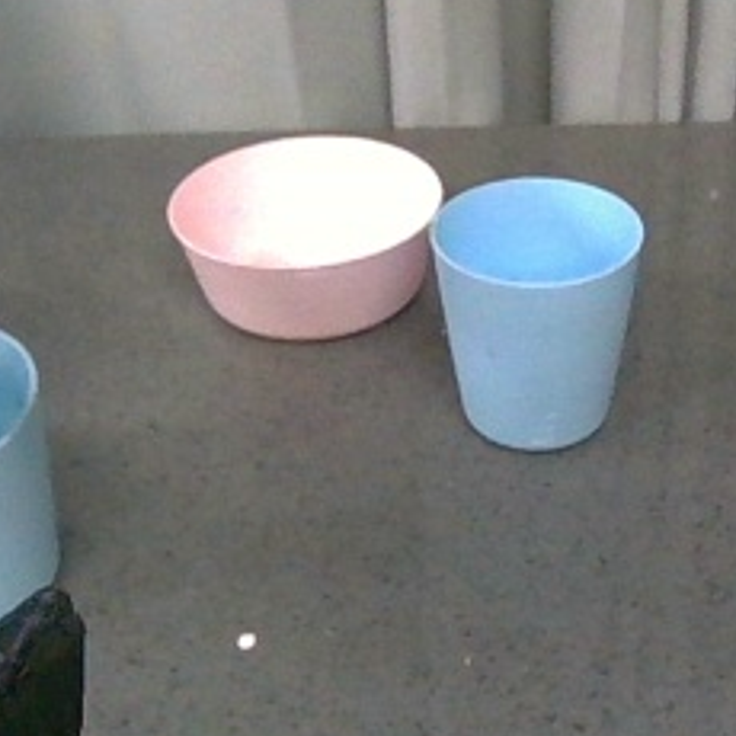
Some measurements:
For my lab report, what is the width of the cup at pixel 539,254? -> About 6.5 centimetres across.
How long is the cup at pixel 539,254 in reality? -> 10.4 centimetres, roughly.
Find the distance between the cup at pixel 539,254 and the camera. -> It's 50.0 centimetres away.
